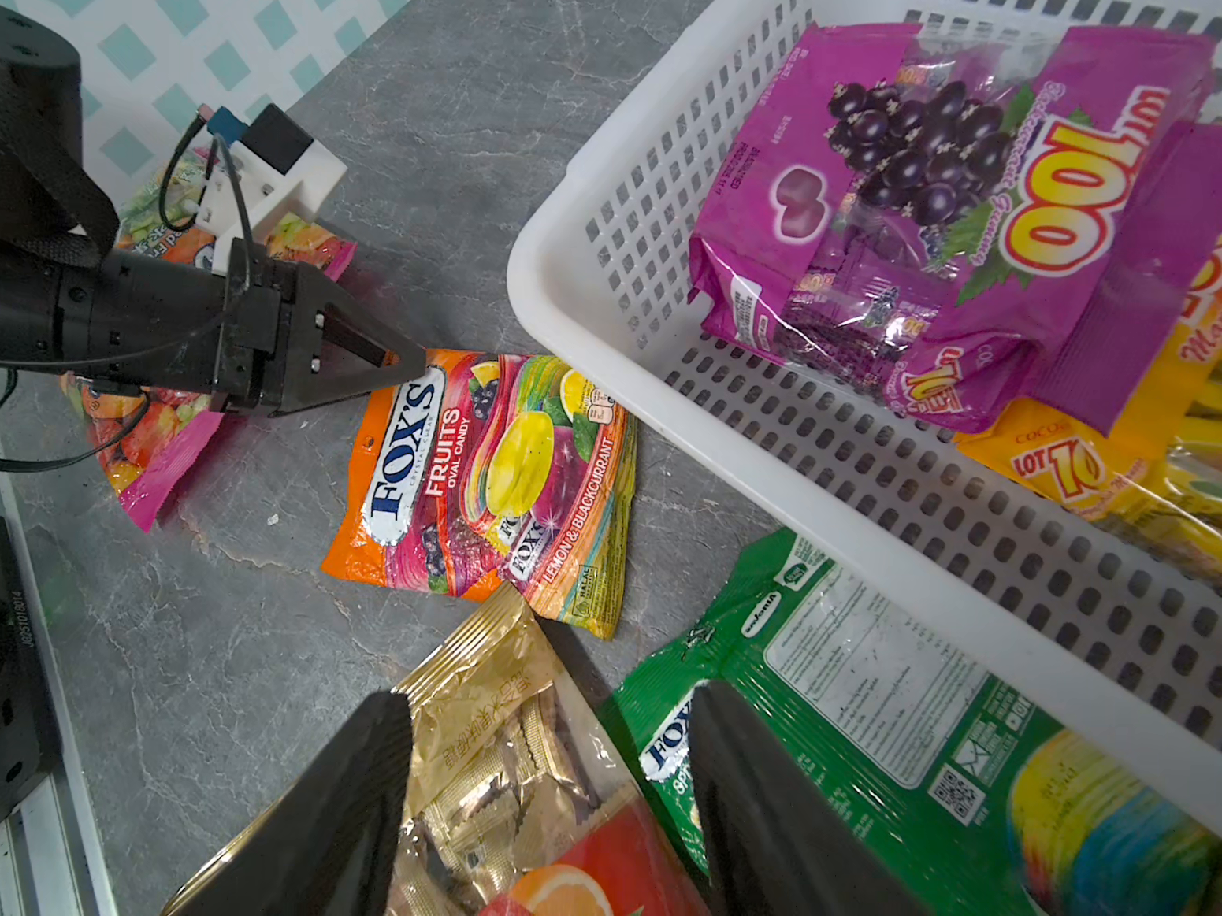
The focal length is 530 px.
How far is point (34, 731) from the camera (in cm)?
30.1
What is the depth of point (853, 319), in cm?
22.2
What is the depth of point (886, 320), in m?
0.22
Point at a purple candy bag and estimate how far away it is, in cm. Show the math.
Position in the image: (909, 189)
Edges: (773, 81), (1103, 267)
Size in the image = sqrt((1103 - 773)^2 + (267 - 81)^2) = 379 px
Real size: about 15.5 cm
Distance = focal length * real size / size in the image = 530 * 15.5 / 379 = 21.7 cm
